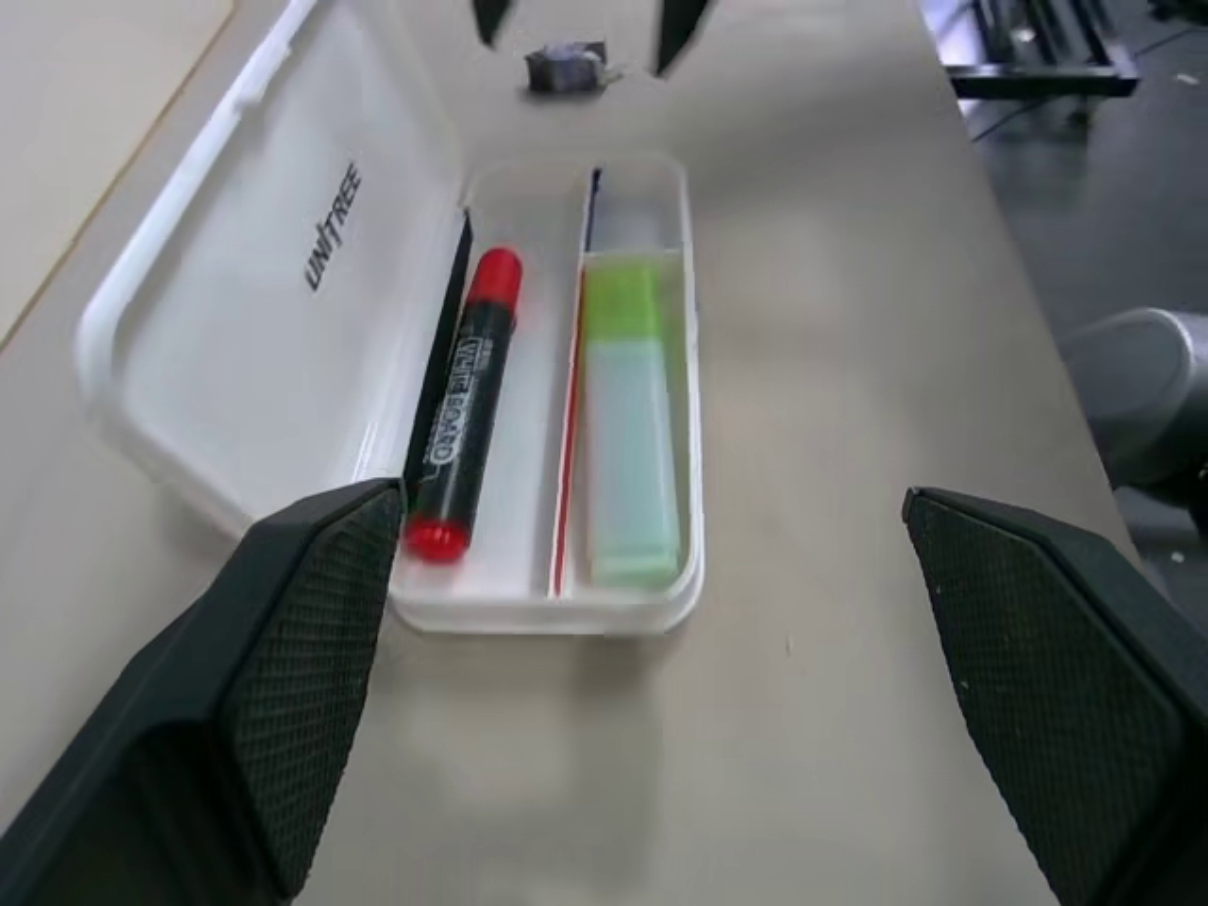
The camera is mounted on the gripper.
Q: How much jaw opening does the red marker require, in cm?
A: 1.6cm
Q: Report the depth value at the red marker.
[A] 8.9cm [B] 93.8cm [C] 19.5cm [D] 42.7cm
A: C
